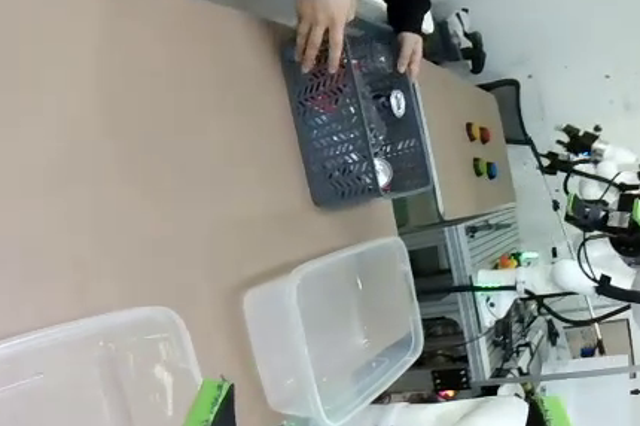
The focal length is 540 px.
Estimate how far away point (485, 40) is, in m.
3.475
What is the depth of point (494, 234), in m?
2.503
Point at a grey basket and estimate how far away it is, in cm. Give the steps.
Pixel: (350, 131)
Edge pixels: (343, 51), (374, 197)
Size in the image = √((374 − 343)² + (197 − 51)²) = 149 px
Actual size ≈ 22.4 cm
Depth = focal length × actual size ÷ size in the image = 540 × 22.4 ÷ 149 = 81.2 cm
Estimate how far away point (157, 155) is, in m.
0.597
